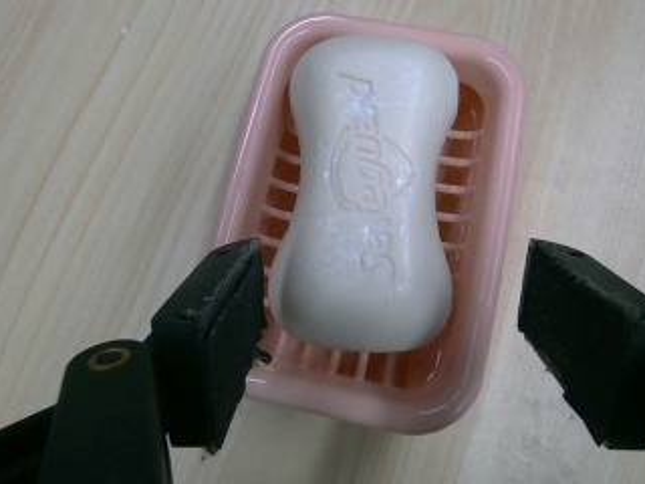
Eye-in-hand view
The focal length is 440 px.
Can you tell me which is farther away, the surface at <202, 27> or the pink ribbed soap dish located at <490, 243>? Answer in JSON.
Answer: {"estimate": "surface at <202, 27>"}
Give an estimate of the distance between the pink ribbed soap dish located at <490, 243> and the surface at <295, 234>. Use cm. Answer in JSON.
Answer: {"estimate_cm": 6}
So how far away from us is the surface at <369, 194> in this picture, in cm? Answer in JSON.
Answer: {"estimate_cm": 11}
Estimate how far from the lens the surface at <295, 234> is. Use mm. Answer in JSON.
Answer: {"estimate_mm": 117}
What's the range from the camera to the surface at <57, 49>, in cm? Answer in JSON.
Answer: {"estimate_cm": 19}
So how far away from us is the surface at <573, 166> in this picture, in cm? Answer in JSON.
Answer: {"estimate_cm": 16}
